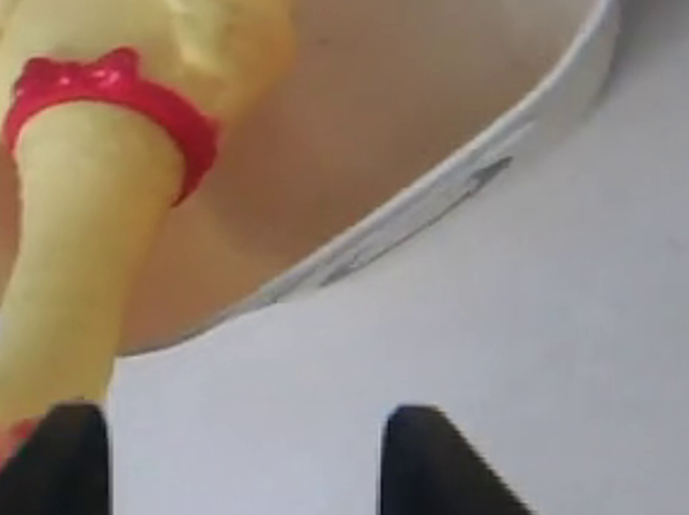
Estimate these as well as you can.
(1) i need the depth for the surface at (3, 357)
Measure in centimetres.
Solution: Roughly 22.1 cm.
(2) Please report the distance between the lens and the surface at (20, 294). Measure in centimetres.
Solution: The depth is 23.3 cm.
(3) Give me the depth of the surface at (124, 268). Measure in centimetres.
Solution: Looks like 24.5 cm.
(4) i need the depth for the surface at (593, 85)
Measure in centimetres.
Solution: I'd estimate 32.3 cm.
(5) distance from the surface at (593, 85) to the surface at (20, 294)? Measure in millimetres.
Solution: I'd say 168 mm.
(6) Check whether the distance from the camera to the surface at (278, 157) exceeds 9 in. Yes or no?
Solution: yes
